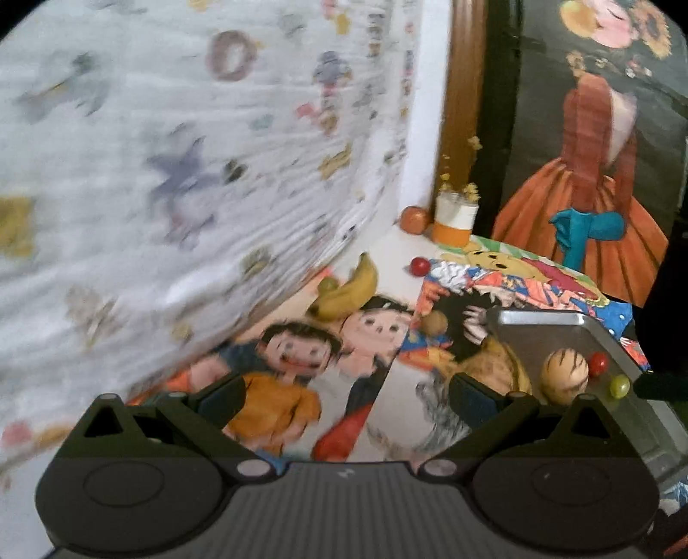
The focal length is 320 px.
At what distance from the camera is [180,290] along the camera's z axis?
6.88 inches

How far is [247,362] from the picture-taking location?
26.0 cm

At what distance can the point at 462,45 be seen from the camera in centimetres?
50.0

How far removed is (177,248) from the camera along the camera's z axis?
166 mm

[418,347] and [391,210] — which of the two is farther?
[391,210]

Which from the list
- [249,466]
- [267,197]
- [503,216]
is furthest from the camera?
[503,216]

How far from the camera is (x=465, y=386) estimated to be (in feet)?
0.384

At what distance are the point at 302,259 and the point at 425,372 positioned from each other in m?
0.160

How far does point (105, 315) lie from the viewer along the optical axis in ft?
0.431

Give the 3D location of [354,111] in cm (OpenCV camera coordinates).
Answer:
(0.8, -19.9, 29.8)

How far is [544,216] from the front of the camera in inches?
30.35

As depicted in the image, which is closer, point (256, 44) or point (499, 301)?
point (256, 44)

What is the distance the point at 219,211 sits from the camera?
187mm

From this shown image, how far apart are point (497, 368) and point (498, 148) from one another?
780 mm

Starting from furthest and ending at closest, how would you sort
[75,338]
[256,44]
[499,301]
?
1. [499,301]
2. [256,44]
3. [75,338]

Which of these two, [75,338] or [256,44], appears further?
[256,44]

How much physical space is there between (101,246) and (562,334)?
0.481m

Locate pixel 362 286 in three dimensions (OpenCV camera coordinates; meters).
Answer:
(0.017, -0.013, 0.362)

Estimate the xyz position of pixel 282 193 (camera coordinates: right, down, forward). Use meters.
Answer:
(-0.051, -0.083, 0.241)

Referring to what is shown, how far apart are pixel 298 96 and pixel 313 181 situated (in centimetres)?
8.4

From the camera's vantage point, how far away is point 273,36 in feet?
0.517

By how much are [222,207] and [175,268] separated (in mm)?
50

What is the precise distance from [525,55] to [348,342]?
0.917 meters
